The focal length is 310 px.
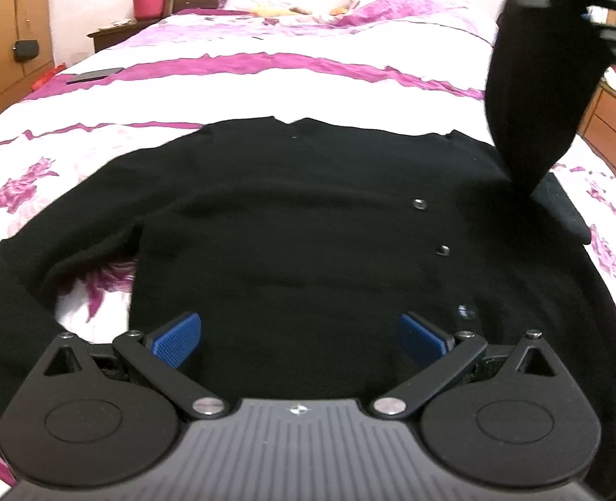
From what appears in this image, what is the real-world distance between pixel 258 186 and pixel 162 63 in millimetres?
572

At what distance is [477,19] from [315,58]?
2.287 ft

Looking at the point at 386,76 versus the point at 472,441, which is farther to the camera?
the point at 386,76

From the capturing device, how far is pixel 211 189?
0.219 meters

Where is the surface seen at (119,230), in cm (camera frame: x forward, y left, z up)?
(17.8, 12.6, 1.3)

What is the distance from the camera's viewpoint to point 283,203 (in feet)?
0.735

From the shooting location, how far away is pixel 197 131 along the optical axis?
0.289 meters

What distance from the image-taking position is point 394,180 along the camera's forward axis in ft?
0.901

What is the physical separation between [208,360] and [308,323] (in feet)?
0.200

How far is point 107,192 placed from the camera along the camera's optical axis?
0.684 feet

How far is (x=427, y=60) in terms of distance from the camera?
0.646 meters

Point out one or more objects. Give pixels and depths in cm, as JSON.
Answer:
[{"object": "red pot", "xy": [149, 1], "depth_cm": 121.8}, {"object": "dark phone", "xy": [95, 75], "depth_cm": 53.2}, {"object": "bed", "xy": [300, 88], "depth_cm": 41.1}, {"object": "black button-up cardigan", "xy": [293, 231], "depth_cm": 21.2}]

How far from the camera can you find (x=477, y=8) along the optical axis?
0.740m

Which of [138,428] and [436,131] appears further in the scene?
[436,131]

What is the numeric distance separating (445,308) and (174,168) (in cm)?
24.0

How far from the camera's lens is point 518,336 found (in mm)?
182

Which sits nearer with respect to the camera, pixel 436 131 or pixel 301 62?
pixel 436 131

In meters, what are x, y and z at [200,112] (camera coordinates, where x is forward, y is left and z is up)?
(0.349, 0.138, 0.177)
